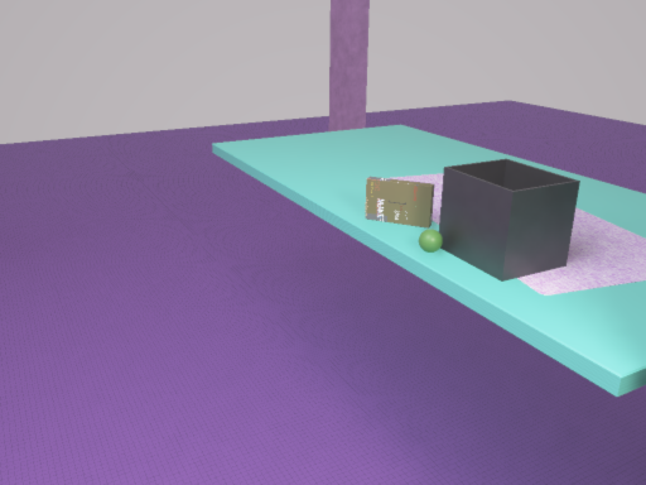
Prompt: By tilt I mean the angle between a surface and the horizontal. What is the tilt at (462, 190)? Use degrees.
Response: around 90°

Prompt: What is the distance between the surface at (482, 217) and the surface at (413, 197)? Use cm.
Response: around 21.5 centimeters

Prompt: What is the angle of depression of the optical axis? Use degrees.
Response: around 21°

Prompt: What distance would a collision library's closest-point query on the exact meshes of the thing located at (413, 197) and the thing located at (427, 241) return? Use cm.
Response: around 9.8 centimeters

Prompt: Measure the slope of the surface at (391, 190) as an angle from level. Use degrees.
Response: around 90°

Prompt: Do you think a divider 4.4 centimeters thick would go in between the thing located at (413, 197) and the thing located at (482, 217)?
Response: yes

